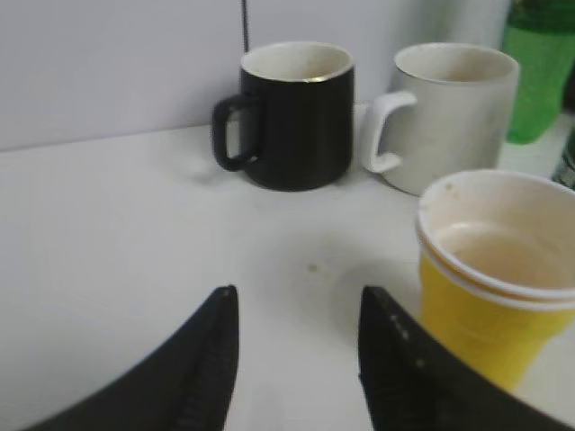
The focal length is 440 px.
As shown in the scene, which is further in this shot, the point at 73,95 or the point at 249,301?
the point at 73,95

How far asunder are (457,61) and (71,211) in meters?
0.304

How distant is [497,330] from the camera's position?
0.164 meters

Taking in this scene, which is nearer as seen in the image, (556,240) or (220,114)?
(556,240)

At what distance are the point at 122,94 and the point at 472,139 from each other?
11.39 inches

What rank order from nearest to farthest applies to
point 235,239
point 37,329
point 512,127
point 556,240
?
1. point 556,240
2. point 37,329
3. point 235,239
4. point 512,127

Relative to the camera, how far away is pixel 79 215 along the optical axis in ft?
1.018

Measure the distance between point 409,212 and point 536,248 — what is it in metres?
0.122

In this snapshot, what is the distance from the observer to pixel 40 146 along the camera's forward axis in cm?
39.3

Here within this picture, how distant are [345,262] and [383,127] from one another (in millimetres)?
106

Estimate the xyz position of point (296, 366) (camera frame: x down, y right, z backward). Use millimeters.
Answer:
(71, 4, -213)

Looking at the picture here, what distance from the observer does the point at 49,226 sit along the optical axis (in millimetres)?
302

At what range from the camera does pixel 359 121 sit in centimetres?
42.2

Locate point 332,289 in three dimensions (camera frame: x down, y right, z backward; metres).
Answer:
(0.042, 0.025, -0.252)

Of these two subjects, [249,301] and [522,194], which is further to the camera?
[249,301]

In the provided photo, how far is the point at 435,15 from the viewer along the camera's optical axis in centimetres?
42.6

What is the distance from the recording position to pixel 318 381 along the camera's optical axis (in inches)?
8.13

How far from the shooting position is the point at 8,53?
1.134ft

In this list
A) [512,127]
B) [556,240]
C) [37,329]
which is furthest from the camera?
[512,127]

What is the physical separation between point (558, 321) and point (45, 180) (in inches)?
13.68

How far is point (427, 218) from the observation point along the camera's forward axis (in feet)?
0.604

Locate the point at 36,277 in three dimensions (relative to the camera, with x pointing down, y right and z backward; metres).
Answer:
(0.036, -0.147, -0.263)

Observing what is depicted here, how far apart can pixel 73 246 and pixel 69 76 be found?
16.4 cm
